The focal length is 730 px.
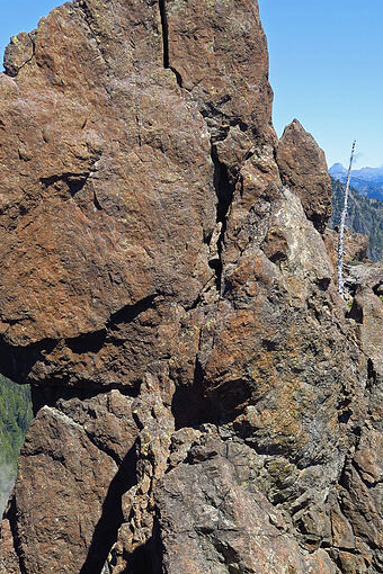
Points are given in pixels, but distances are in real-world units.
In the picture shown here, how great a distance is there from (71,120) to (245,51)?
8357mm

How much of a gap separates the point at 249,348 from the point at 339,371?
4.47m

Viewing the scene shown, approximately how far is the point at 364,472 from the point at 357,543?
2.83 metres

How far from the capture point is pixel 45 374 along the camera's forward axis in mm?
32702

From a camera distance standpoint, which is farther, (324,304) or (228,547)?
(324,304)

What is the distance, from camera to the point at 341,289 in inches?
1450

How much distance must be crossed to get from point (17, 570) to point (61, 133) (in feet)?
64.2

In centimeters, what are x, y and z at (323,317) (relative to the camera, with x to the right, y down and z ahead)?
(515, 123, 2871)

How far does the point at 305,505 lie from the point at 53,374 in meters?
12.6

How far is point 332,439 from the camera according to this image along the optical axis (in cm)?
2901

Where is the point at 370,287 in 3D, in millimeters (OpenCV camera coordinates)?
(8460, 74, 35243)

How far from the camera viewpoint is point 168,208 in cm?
3179

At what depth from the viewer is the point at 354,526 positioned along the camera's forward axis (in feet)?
94.0

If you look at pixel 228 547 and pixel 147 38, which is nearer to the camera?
pixel 228 547

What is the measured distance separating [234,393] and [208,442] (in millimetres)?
2196

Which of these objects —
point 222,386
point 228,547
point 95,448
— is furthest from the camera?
point 95,448

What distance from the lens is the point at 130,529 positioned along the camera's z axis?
2725 centimetres

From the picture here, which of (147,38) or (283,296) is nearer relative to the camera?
(283,296)

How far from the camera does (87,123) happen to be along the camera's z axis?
31.7 m

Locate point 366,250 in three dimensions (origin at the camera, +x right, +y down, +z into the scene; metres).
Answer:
(10.03, -2.03, 42.85)

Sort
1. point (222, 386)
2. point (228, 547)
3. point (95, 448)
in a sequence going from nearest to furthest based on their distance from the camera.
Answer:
point (228, 547), point (222, 386), point (95, 448)

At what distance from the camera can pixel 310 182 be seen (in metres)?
34.6

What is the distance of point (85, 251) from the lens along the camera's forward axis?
3145 centimetres
